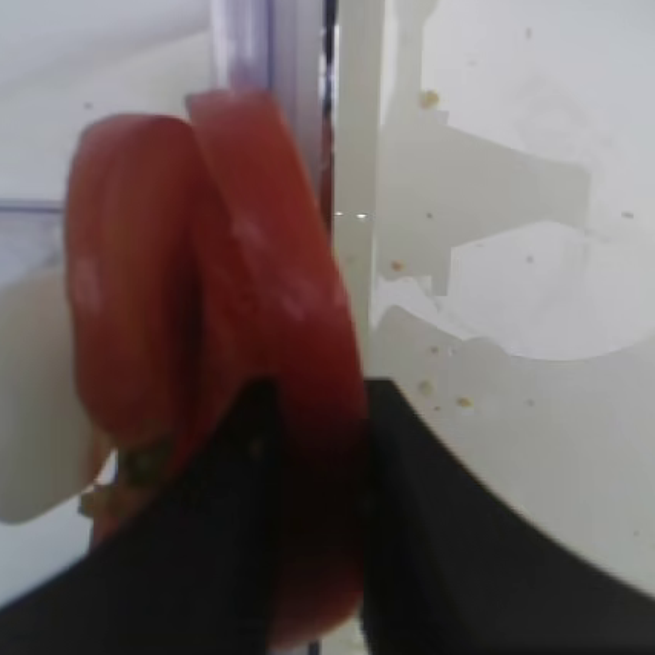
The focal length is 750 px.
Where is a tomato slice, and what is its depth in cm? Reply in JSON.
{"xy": [207, 289], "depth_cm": 10.4}
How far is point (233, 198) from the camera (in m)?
0.098
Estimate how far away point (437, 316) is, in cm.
16.2
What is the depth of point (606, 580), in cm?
6.5
